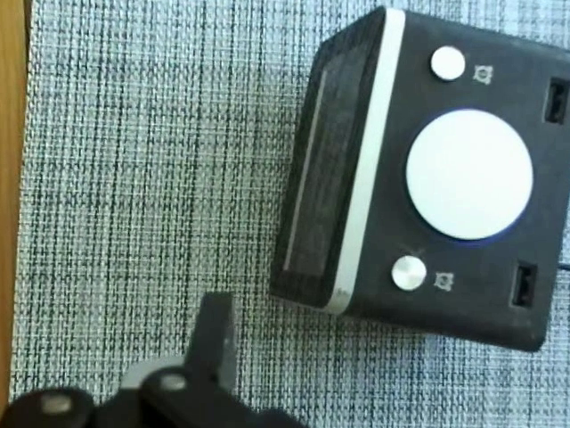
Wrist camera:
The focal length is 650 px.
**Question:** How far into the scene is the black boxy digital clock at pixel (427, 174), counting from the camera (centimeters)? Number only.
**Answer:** 20.0

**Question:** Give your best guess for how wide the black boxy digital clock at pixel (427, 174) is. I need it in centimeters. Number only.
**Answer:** 10.0

